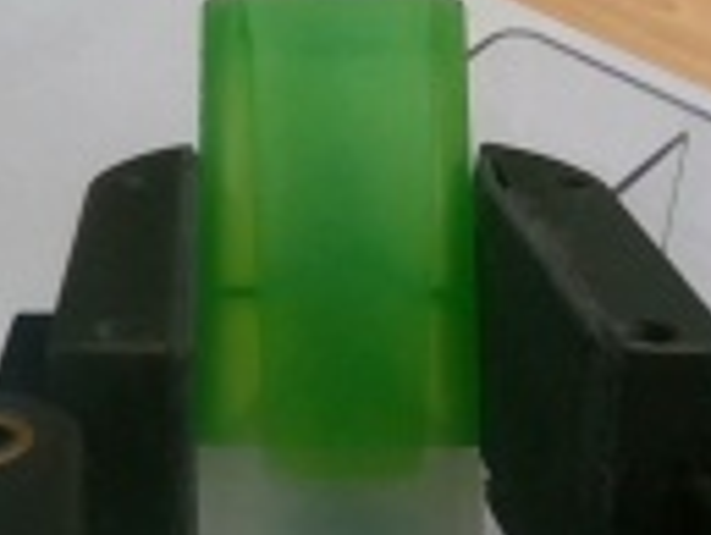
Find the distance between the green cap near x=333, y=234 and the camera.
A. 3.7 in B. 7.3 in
A
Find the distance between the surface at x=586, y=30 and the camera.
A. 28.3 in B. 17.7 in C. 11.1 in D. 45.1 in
B
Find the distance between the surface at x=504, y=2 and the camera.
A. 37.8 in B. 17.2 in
B
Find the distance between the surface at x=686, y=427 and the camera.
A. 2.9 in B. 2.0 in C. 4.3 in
A
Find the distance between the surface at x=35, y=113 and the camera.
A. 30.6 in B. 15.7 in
B
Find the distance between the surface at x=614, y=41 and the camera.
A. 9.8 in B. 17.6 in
B
